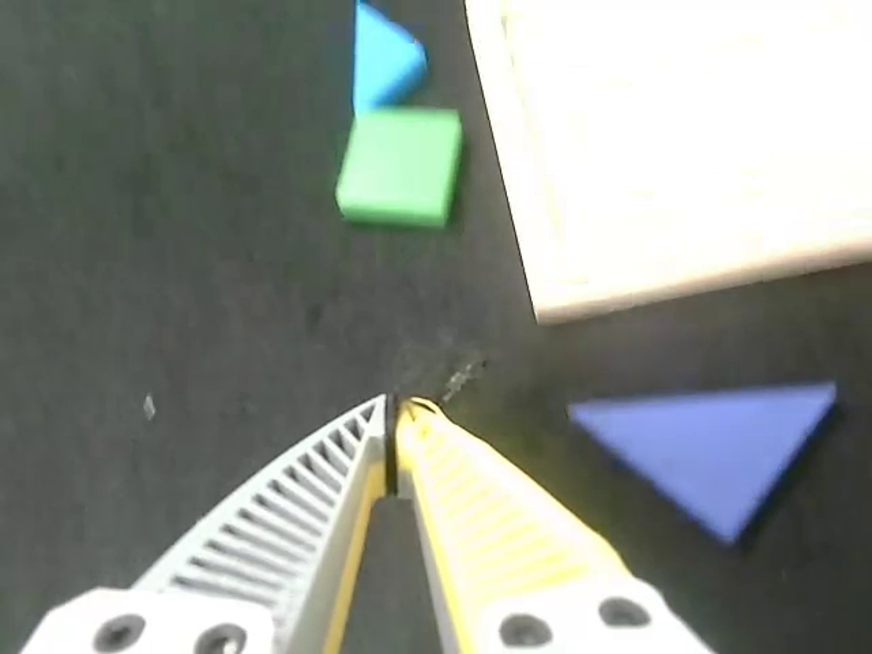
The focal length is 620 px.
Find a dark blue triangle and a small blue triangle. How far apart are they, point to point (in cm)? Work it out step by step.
Dark blue triangle: pixel (709, 442), depth: about 16.1 cm
Small blue triangle: pixel (383, 56), depth: about 22.0 cm
Offset in the image plane: about 15.2 cm
Depth offset = 22.0 - 16.1 = 5.9 cm
Total distance = sqrt(offset in the image plane^2 + depth offset^2) = sqrt(15.2^2 + 5.9^2) = 16.3 cm
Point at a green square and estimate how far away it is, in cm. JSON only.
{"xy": [398, 164], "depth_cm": 20.3}
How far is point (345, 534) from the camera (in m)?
0.099
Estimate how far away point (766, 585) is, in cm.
15.0
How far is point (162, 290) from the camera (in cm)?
20.8
